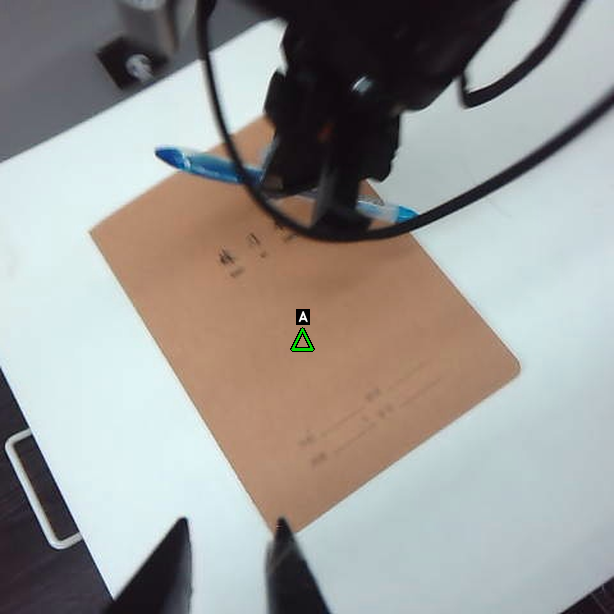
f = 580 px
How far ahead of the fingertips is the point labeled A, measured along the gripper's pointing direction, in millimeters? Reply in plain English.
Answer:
I'd say 254 millimeters.
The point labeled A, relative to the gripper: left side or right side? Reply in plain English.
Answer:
Right, no doubt.
